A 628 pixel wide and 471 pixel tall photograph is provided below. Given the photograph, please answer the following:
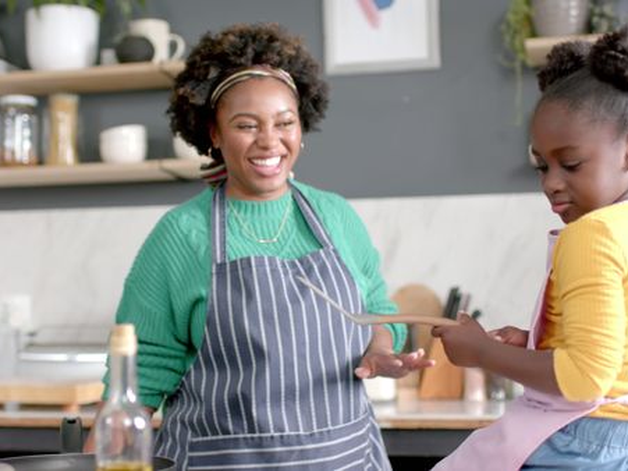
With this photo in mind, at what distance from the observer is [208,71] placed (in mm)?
1896

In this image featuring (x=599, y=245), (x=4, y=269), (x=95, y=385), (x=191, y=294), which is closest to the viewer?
(x=599, y=245)

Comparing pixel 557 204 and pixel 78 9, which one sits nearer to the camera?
pixel 557 204

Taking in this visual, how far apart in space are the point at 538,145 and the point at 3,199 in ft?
8.93

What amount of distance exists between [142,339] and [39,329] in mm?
1868

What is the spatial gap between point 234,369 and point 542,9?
177 centimetres

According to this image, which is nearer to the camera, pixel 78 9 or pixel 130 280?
pixel 130 280

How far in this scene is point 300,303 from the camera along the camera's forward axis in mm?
1841

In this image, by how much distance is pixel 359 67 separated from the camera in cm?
342

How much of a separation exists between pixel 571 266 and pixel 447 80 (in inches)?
86.1

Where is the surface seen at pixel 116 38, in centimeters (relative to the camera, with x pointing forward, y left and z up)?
(350, 65, 65)

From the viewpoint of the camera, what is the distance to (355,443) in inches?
73.4

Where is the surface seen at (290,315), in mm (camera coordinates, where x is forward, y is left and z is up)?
(1828, 40, -137)

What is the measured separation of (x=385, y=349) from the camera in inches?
74.4

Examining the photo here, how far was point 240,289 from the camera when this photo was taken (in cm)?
181

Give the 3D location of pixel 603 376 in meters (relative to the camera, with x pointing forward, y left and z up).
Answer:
(1.23, -0.33, -0.16)

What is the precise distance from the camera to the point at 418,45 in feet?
11.1

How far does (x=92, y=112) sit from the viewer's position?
3.62 m

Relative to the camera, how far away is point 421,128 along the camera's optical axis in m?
3.40

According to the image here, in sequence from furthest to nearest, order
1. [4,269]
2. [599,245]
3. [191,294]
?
[4,269] → [191,294] → [599,245]

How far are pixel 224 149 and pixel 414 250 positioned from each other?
159 cm

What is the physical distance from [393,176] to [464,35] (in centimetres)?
49
